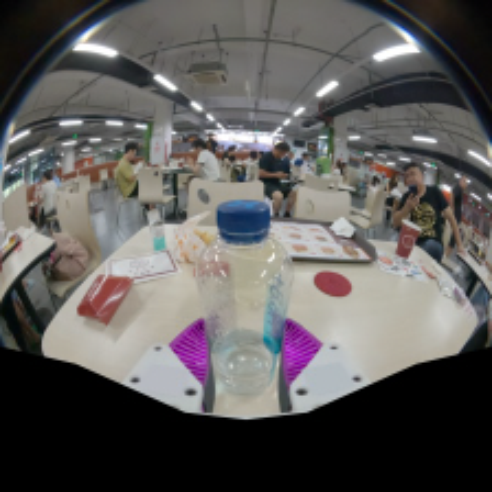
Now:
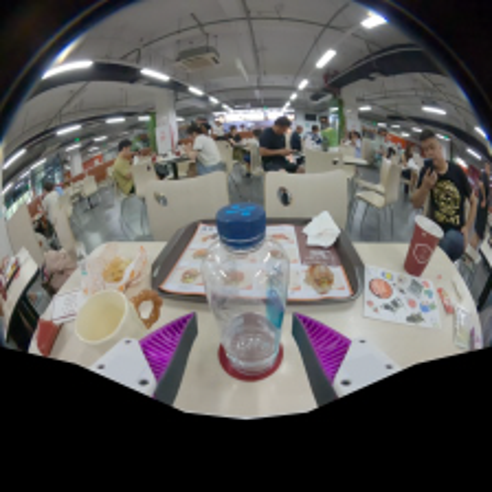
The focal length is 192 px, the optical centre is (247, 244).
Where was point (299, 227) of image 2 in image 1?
[326, 226]
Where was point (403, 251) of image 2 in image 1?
[394, 245]
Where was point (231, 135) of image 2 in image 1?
[227, 154]
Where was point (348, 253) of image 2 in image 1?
[363, 241]
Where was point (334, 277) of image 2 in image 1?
[358, 252]
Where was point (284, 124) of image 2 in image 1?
[284, 148]
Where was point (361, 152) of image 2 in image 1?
[347, 180]
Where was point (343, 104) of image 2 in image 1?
[334, 132]
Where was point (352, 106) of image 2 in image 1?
[342, 135]
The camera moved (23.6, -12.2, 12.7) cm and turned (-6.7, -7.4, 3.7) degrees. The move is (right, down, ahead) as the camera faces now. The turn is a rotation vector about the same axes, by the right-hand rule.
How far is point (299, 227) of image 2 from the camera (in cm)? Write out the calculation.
Same point in image 1: (326, 226)
Lens distortion: too large to triangulate
Depth ≈ 50.8 cm
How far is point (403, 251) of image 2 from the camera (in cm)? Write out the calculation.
Same point in image 1: (394, 245)
Lens distortion: too large to triangulate
Depth ≈ 39.6 cm
